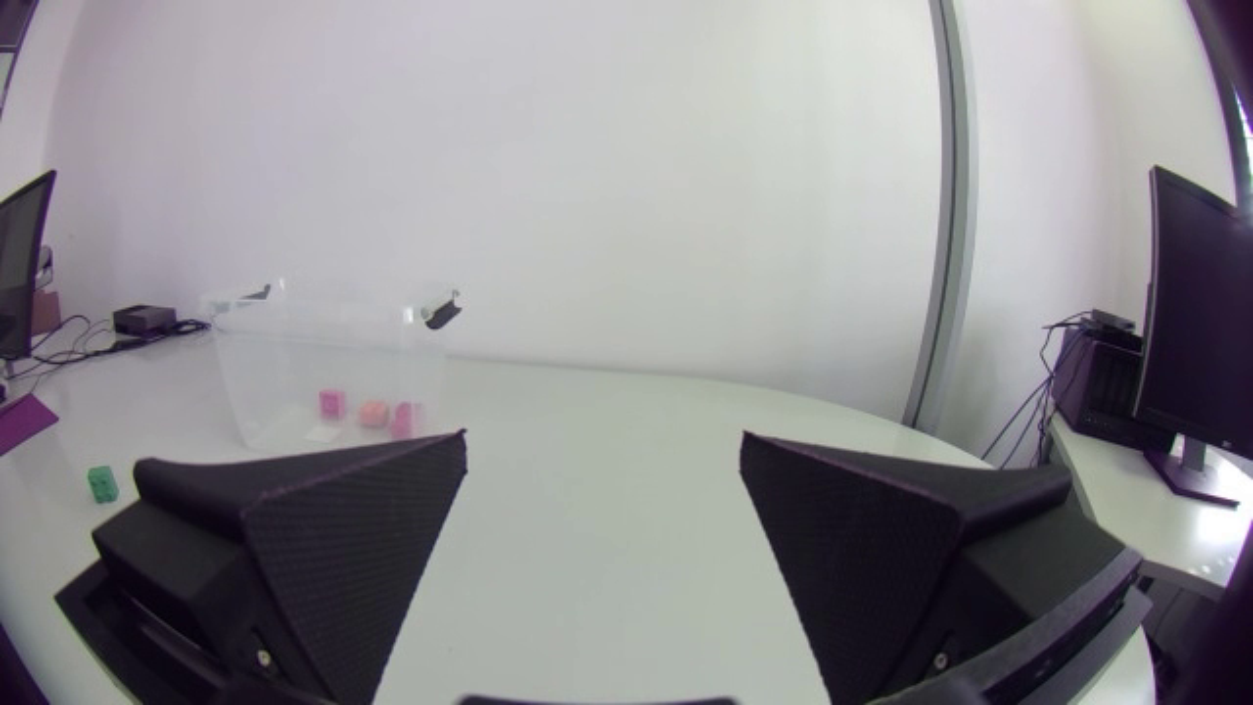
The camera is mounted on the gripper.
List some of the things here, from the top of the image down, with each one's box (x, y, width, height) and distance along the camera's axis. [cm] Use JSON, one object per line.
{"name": "clear plastic bin", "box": [202, 280, 254, 174], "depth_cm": 35.4}
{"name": "pink block", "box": [319, 390, 28, 31], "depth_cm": 36.8}
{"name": "pink block", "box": [358, 400, 32, 27], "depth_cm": 37.8}

